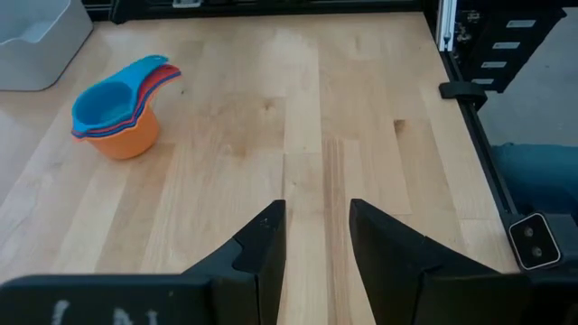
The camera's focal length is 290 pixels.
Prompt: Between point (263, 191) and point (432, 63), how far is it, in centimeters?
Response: 31.7 cm

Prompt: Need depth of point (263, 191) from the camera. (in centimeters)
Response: 33.2 cm

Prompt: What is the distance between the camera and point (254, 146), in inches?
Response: 14.4 in

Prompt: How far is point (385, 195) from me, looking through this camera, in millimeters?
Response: 322 mm

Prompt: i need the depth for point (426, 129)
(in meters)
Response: 0.368 m

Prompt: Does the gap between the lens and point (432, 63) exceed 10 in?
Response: Yes

